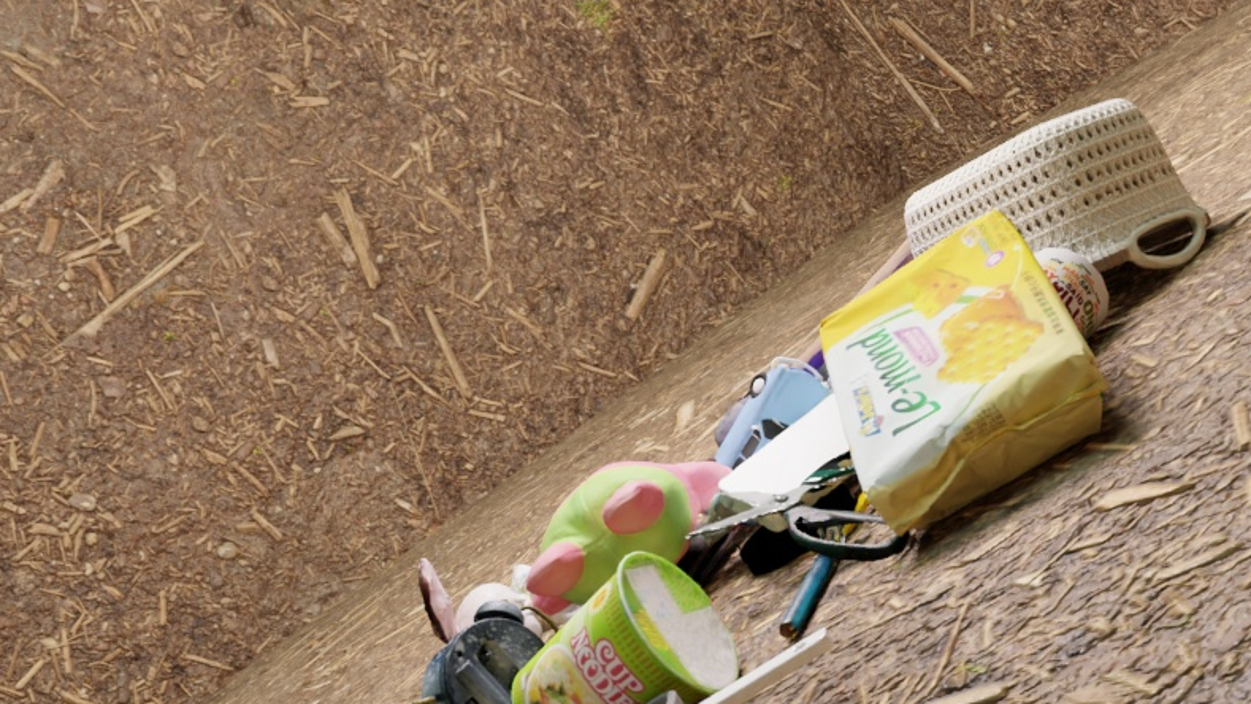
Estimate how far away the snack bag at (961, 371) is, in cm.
94.3
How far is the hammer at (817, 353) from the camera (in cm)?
137.0
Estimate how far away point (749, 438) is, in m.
1.17
